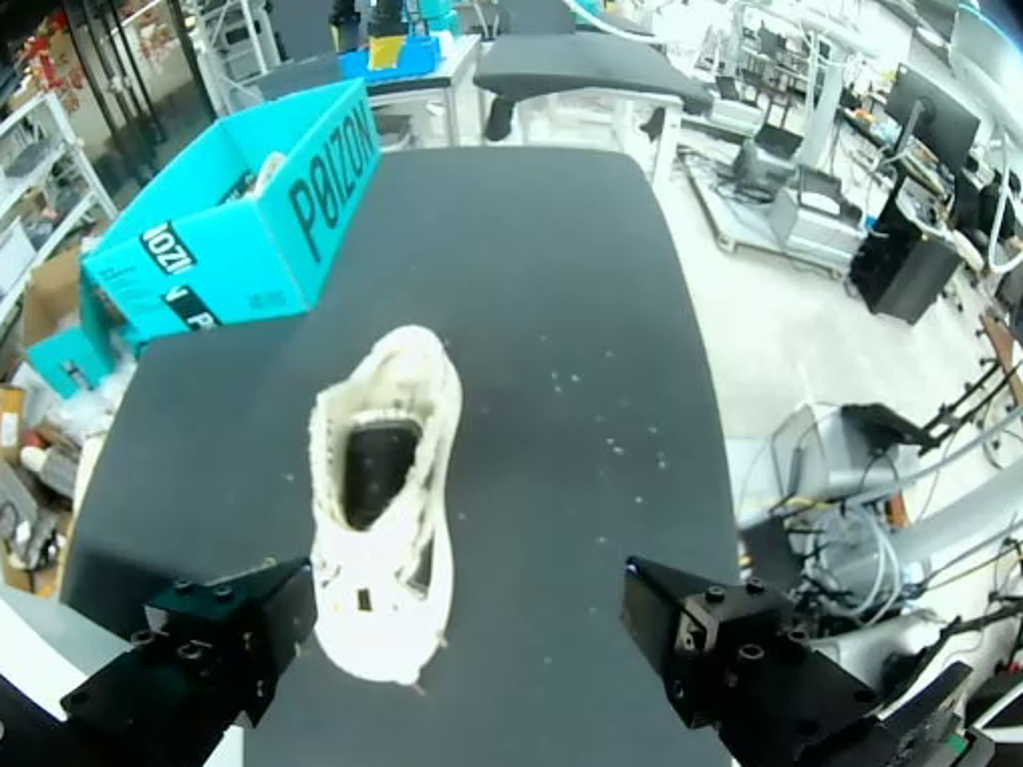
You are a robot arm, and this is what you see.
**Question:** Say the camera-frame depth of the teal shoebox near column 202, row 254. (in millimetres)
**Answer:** 350 mm

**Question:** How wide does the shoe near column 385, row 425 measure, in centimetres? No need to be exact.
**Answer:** 8 cm

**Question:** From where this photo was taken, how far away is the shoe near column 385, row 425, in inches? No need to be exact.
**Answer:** 11 in

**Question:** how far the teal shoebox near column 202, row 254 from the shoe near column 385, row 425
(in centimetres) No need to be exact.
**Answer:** 29 cm

